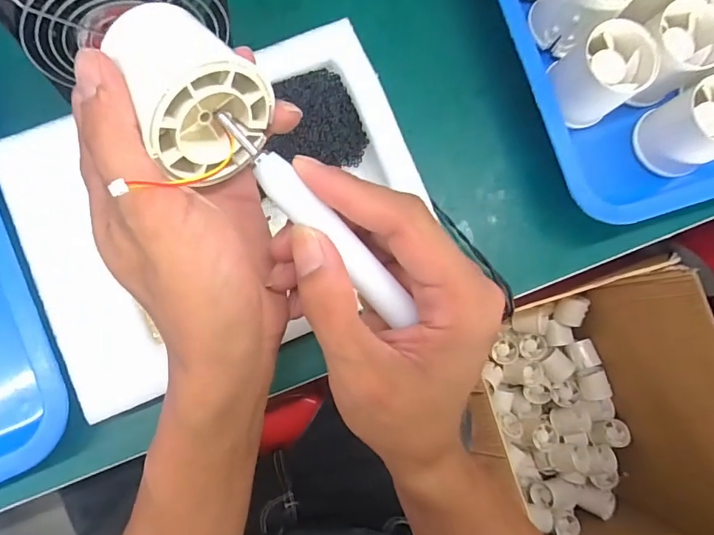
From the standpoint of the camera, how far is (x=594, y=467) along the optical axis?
3.047 ft

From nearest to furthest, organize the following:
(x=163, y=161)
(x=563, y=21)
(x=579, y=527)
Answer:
1. (x=163, y=161)
2. (x=563, y=21)
3. (x=579, y=527)

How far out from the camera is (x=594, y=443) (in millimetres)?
981

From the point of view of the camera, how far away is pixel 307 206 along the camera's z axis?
183mm

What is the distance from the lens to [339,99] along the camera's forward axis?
12.47 inches

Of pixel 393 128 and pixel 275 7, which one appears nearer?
pixel 393 128

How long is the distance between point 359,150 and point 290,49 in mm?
82

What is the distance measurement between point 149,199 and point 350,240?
0.079 meters

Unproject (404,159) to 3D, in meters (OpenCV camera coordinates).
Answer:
(0.030, -0.073, 0.314)

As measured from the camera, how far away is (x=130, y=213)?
0.504 feet

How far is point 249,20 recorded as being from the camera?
0.345 meters

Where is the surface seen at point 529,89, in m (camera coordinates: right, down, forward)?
(0.118, -0.125, 0.337)

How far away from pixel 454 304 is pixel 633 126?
290 mm

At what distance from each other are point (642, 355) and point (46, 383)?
3.018ft

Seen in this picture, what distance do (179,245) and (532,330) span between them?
89.2 cm

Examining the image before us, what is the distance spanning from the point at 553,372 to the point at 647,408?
16.2 cm

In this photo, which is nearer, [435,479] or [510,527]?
[435,479]

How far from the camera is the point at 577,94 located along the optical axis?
0.336 meters

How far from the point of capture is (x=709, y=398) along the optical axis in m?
0.759

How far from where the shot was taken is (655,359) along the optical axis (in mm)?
839

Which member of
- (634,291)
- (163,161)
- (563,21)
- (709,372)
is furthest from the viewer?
(634,291)

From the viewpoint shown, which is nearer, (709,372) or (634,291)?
(709,372)

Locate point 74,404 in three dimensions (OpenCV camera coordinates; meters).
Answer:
(-0.167, 0.080, 0.252)
